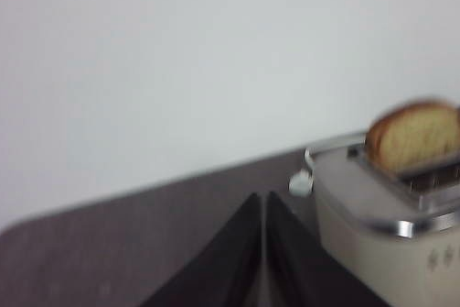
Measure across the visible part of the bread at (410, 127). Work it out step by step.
Physical size ≈ 5.9 cm
Edge pixels: (403, 106), (423, 160)
Size in the image = sqrt((423 - 403)^2 + (160 - 106)^2) = 58 px
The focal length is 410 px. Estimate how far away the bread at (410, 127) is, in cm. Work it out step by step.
Distance = focal length * physical size / size in the image = 410 * 5.9 / 58 = 41.7 cm
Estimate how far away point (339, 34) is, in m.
0.825
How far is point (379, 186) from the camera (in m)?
0.366
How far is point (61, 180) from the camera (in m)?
0.757
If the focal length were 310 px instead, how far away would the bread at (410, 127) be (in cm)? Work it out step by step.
Distance = focal length * physical size / size in the image = 310 * 5.9 / 58 = 31.5 cm
